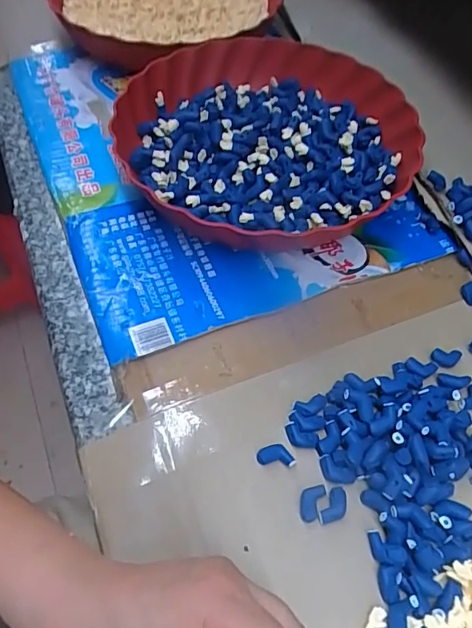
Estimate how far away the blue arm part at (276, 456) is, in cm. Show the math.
Edges: (256, 457), (295, 459)
True size ≈ 2.3 cm
Apparent size = √((295 - 256)² + (459 - 457)²) = 39 px
Focal length ≈ 500 px
Distance from the camera = focal length × true size / apparent size = 500 × 2.3 / 39 = 29.5 cm
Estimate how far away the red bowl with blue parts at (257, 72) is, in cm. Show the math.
Edges: (113, 142), (425, 142)
True size ≈ 26.8 cm
Apparent size = 425 - 113 = 312 px
Distance from the camera = focal length × true size / apparent size = 500 × 26.8 / 312 = 42.9 cm
